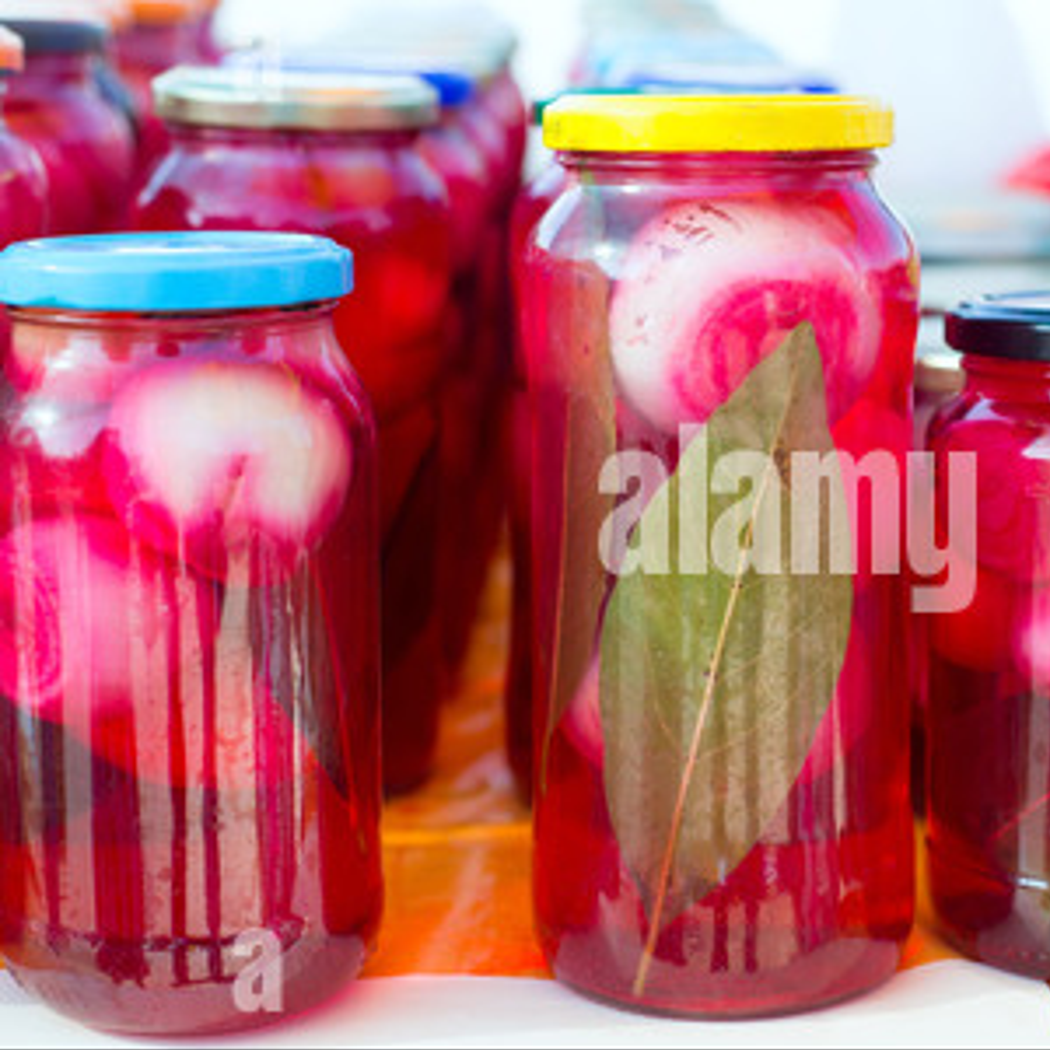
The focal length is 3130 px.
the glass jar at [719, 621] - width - 3.1 in.
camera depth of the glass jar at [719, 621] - 25.5 in.
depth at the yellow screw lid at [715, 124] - 24.8 in.
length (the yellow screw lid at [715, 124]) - 2.8 in.
